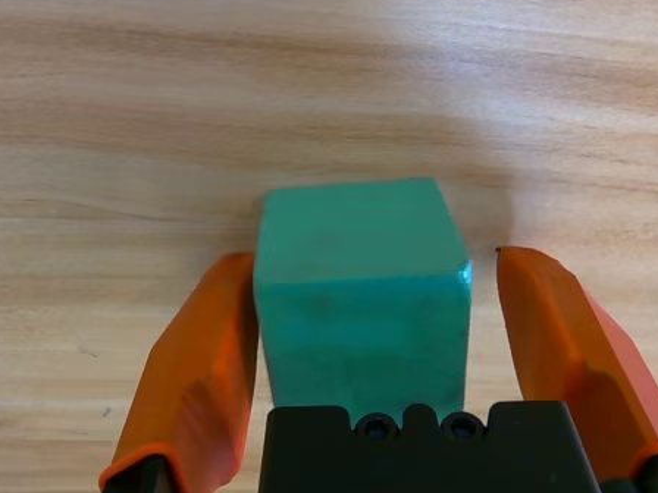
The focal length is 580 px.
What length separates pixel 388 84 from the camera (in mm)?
126

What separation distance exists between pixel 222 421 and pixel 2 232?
0.081m

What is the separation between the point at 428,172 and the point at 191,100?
0.185ft

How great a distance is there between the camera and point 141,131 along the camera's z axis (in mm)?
130

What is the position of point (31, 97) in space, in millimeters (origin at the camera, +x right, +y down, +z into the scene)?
(-64, -32, 125)

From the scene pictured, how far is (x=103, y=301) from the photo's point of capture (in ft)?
0.504

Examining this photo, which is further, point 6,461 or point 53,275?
point 6,461

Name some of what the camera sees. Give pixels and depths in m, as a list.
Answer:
- green cube [362,288]: 0.102 m

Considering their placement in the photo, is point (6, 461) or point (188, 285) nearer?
point (188, 285)

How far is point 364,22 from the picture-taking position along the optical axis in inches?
4.69

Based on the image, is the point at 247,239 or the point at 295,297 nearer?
the point at 295,297

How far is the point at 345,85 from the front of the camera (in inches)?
4.95

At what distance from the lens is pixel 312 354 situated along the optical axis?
0.357 ft

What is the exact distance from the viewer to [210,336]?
107 millimetres

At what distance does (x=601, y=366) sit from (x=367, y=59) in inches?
3.00

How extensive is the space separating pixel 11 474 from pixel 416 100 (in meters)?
0.172

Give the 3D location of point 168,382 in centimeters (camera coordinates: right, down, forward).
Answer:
(-2.7, 2.3, 9.8)

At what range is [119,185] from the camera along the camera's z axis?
13.7 cm
